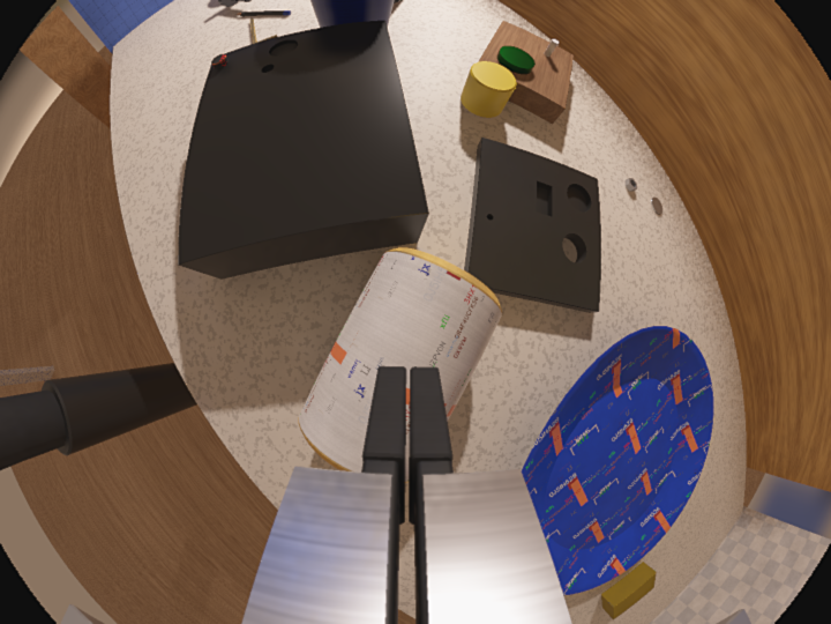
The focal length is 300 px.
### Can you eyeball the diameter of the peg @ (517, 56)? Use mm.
36 mm.

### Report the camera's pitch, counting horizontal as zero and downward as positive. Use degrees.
83 deg.

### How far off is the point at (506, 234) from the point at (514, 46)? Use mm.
199 mm.

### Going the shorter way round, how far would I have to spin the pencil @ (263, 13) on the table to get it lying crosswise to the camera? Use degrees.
22 deg.

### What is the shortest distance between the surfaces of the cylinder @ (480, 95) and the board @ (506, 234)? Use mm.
34 mm.

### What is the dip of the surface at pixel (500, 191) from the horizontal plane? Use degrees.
0 deg.

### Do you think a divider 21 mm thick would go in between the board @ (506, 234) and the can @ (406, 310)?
No.

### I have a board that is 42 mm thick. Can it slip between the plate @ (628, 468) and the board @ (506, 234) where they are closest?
No.

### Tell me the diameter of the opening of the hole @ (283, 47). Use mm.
24 mm.

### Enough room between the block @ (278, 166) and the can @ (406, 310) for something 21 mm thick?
No.

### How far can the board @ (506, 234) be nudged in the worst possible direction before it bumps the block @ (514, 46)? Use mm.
57 mm.

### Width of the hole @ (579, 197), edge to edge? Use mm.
26 mm.

